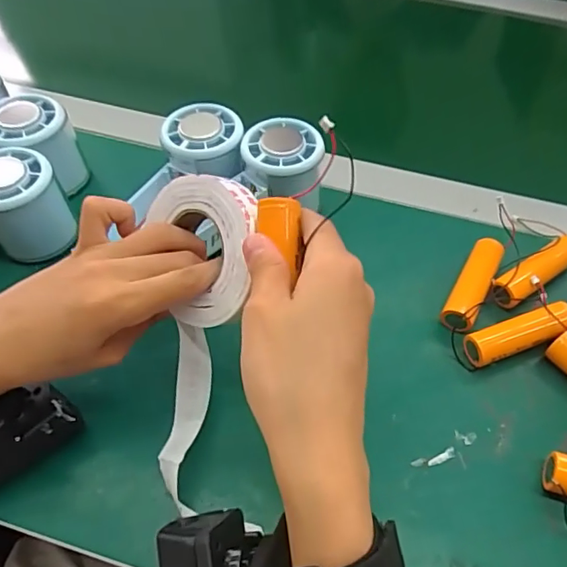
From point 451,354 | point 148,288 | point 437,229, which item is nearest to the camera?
point 148,288

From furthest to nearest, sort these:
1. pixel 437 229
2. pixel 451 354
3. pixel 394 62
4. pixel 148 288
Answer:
pixel 394 62
pixel 437 229
pixel 451 354
pixel 148 288

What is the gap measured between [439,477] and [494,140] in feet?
2.50

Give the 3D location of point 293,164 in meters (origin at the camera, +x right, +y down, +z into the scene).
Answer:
(0.009, -0.078, 0.358)

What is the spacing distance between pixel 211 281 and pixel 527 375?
20.7 centimetres

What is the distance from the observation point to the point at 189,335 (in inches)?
11.59

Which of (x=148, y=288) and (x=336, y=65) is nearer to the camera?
(x=148, y=288)

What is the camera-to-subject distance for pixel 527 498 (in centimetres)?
26.6

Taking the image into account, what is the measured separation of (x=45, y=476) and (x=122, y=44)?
94.6 centimetres

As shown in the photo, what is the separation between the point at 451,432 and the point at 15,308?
0.24 meters

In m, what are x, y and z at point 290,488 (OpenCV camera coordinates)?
(0.004, 0.076, 0.183)

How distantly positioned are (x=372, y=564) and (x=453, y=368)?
17.0 centimetres

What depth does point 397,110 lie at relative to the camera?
3.716 feet

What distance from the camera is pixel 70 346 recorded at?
0.26 meters

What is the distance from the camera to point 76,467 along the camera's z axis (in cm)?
29.8

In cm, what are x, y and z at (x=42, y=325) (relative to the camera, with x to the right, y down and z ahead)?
(-11.2, 2.2, 25.6)

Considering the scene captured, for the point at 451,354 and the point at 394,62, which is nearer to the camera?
the point at 451,354

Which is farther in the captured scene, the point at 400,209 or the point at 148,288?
the point at 400,209

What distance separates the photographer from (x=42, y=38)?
1136mm

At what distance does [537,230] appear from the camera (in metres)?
0.38

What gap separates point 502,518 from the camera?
0.26 m

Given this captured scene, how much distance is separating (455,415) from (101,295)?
8.25 inches

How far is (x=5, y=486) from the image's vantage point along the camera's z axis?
28.9 cm
